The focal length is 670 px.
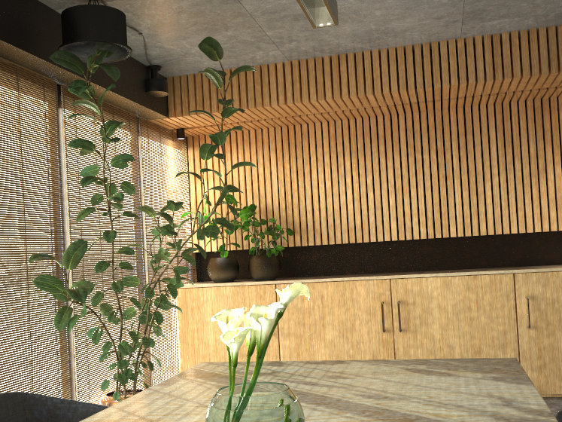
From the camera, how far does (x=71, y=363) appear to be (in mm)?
5366

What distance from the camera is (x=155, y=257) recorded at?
6054mm

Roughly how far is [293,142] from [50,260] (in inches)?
141

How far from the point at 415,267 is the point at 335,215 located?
43.1 inches

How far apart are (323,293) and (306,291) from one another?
5147 mm

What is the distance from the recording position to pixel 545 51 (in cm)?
624

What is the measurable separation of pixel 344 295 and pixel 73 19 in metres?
3.93

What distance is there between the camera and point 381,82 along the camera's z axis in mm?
6677

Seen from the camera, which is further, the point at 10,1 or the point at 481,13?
the point at 481,13

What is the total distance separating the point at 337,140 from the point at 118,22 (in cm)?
362

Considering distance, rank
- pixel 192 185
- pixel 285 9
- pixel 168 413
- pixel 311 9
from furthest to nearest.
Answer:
pixel 192 185 → pixel 285 9 → pixel 311 9 → pixel 168 413

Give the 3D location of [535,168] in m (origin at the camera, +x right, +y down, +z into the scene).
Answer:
(2.74, -0.45, 7.28)

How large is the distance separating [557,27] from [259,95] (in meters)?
2.86

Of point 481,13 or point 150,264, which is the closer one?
point 481,13

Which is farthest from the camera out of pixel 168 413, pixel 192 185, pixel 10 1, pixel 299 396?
pixel 192 185

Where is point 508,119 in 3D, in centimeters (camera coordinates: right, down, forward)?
(247, -99, 737)

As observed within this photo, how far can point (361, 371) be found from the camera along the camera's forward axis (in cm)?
343

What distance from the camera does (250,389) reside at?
6.13 ft

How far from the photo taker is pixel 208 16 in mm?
5414

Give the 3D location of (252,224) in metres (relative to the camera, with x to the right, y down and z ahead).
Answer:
(-0.32, 0.16, 7.49)

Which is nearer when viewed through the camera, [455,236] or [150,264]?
[150,264]

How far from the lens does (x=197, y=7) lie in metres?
5.21

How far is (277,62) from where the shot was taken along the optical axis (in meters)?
6.81
